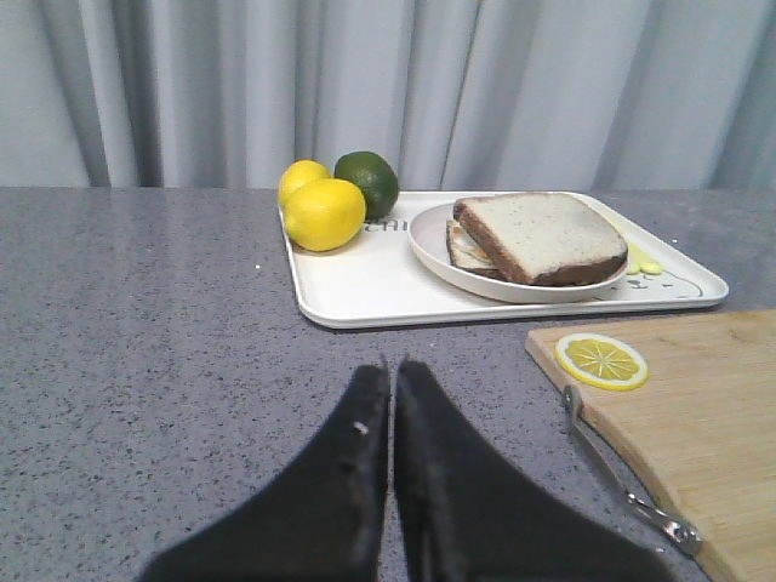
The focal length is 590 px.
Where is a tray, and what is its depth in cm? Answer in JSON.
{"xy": [364, 285], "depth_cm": 49.2}
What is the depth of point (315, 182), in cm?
53.5
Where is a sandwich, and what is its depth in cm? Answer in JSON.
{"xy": [534, 239], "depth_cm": 49.3}
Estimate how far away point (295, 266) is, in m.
0.483
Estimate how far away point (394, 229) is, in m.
0.601
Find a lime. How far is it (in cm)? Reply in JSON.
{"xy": [366, 182], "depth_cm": 58.3}
